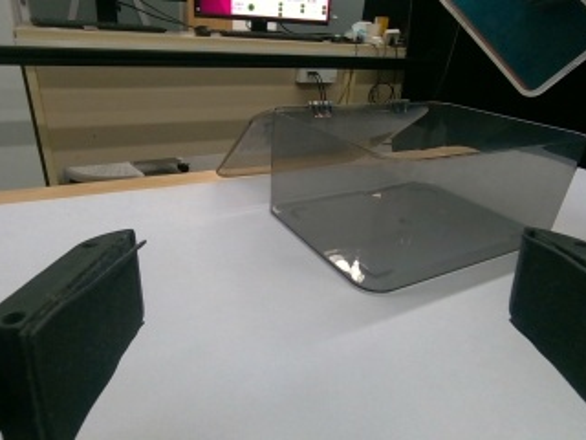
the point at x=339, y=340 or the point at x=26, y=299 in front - the point at x=26, y=299
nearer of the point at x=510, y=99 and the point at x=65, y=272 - the point at x=65, y=272
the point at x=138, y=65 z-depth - 1009 millimeters
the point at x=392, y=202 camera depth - 248 millimeters
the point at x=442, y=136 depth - 461 millimeters
